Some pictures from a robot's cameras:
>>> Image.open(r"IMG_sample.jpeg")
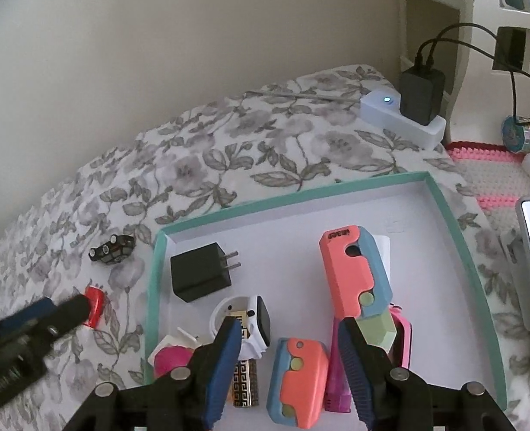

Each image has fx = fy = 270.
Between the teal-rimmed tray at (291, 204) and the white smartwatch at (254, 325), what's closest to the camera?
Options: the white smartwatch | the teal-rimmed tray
the white smartwatch
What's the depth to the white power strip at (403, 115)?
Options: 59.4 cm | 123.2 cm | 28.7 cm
28.7 cm
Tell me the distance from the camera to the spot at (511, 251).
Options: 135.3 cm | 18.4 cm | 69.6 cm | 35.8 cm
18.4 cm
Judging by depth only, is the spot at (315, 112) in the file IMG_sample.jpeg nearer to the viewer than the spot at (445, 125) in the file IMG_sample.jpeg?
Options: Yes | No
No
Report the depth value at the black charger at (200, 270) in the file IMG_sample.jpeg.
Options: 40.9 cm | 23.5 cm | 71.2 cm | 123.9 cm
23.5 cm
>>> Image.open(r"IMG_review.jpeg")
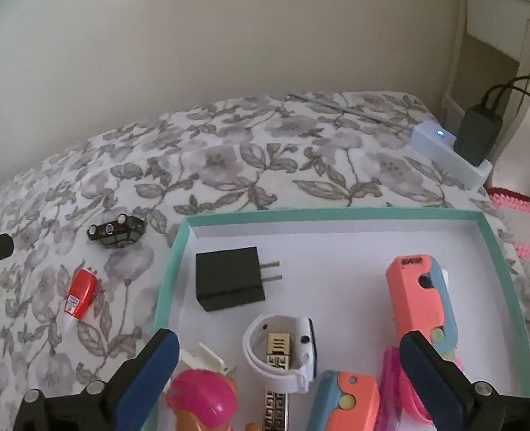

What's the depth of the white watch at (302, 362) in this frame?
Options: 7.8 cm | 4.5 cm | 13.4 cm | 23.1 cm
13.4 cm
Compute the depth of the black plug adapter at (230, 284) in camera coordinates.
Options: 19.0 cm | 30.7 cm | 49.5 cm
19.0 cm
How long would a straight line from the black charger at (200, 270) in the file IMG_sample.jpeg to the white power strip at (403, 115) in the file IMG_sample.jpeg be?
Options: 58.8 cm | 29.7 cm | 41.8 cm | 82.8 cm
29.7 cm
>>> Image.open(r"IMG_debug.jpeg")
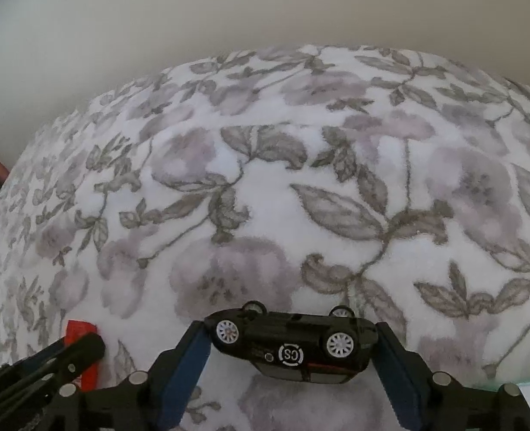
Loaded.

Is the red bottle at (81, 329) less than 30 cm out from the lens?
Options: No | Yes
Yes
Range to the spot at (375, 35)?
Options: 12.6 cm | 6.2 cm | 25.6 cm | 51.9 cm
25.6 cm
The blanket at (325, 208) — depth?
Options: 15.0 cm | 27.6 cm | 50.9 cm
15.0 cm
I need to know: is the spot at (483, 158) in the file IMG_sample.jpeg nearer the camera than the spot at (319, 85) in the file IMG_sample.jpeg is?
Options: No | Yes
Yes
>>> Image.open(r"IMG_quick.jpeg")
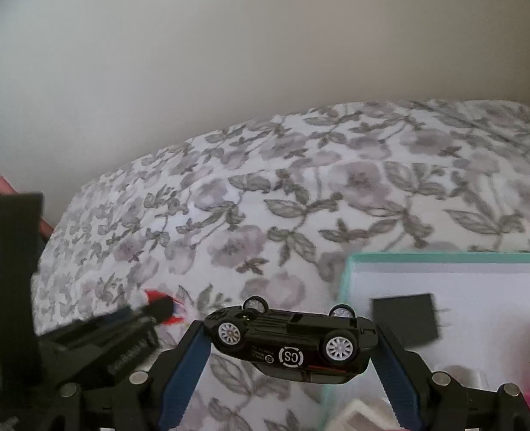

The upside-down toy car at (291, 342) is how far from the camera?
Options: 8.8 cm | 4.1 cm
8.8 cm
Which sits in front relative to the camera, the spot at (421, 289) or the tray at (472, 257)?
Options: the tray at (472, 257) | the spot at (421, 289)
the tray at (472, 257)
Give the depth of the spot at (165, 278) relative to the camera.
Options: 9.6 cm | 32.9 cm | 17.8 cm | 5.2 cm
32.9 cm
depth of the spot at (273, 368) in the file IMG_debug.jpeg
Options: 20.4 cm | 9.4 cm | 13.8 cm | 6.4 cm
9.4 cm
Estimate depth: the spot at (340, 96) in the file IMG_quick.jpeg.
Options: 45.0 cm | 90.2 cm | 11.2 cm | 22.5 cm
45.0 cm
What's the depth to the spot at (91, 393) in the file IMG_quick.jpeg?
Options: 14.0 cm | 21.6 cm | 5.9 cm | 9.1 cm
5.9 cm
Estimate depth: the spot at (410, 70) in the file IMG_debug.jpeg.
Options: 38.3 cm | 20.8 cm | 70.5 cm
20.8 cm
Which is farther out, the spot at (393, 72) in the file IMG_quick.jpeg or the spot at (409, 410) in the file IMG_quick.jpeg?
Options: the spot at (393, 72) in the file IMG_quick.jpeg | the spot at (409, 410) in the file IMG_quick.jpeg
the spot at (393, 72) in the file IMG_quick.jpeg
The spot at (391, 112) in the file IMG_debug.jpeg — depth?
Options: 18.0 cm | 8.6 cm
18.0 cm
